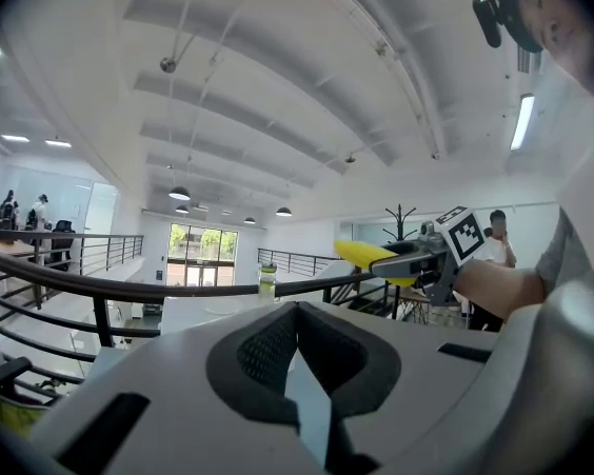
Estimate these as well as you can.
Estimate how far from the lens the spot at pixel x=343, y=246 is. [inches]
10.7 inches.

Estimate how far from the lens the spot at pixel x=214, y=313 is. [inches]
18.6 inches.

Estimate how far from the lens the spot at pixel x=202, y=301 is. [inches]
21.5 inches.

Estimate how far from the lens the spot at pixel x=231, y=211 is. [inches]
254.1 inches.

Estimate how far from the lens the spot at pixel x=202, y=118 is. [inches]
101.2 inches.

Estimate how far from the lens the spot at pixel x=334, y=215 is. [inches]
198.1 inches.

